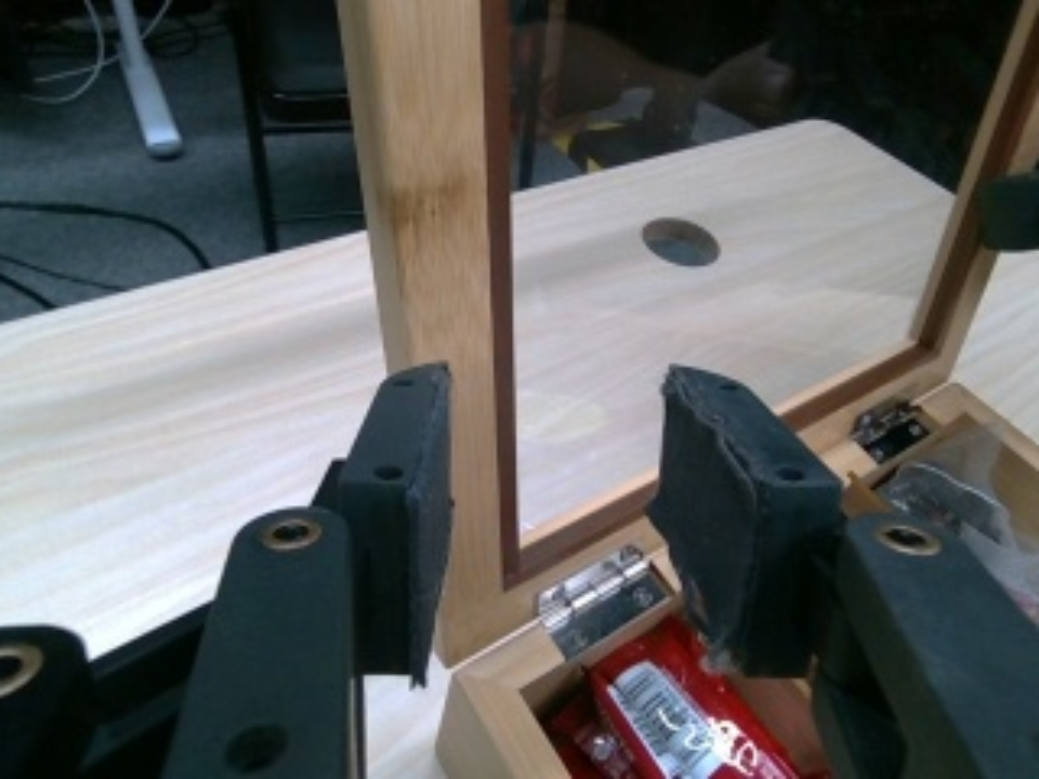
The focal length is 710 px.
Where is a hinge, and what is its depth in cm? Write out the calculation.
Position in the image: (589, 608)
Edge pixels: (584, 573), (618, 629)
Span in the image = sqrt((618 - 584)^2 + (629 - 573)^2) = 66 px
Physical span: about 1.7 cm
Distance = focal length * physical span / span in the image = 710 * 1.7 / 66 = 18.3 cm
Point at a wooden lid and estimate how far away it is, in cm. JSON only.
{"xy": [543, 303], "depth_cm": 15.0}
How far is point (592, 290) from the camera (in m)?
0.158
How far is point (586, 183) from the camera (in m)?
0.142
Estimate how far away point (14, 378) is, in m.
0.308
